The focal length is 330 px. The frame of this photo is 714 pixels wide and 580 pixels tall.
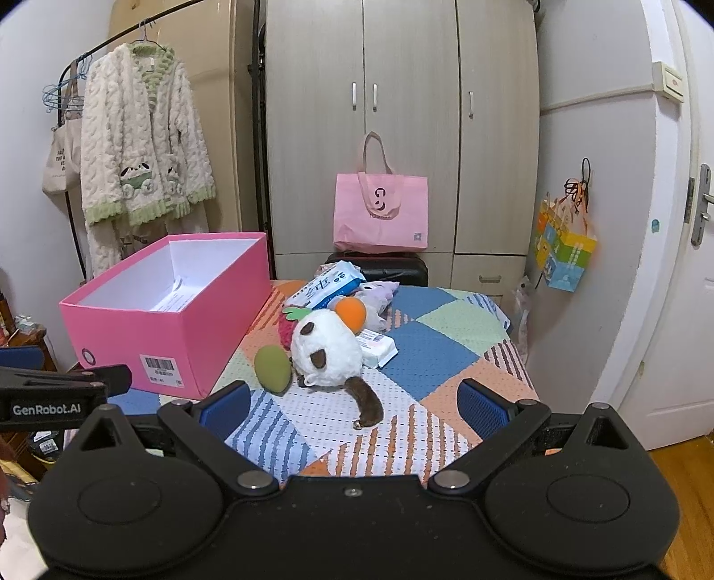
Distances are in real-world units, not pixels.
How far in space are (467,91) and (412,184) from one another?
440 mm

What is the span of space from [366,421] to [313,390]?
0.078m

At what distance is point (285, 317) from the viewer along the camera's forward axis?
42.1cm

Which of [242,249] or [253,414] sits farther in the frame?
[242,249]

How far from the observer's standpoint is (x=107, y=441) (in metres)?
0.066

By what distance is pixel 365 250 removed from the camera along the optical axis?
1.107 meters

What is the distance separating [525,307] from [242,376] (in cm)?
119.9

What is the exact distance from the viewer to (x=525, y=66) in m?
0.898

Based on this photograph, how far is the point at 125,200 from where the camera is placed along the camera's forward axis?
0.813 metres

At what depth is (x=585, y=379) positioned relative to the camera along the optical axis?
0.830 meters

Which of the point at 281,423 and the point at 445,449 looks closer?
the point at 445,449

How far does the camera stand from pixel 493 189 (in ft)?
3.734

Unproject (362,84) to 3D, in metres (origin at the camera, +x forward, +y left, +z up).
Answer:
(0.969, -0.035, 0.786)

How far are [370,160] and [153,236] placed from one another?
983mm

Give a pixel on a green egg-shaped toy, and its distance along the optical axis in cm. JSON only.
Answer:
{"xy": [273, 369], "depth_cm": 34.4}

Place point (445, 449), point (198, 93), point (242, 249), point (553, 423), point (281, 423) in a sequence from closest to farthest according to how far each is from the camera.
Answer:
point (553, 423), point (445, 449), point (281, 423), point (242, 249), point (198, 93)

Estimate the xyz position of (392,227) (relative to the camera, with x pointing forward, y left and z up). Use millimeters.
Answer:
(1065, -133, 268)

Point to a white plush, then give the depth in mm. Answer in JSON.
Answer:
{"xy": [328, 348], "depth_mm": 331}

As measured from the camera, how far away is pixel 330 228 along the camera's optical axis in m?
1.209
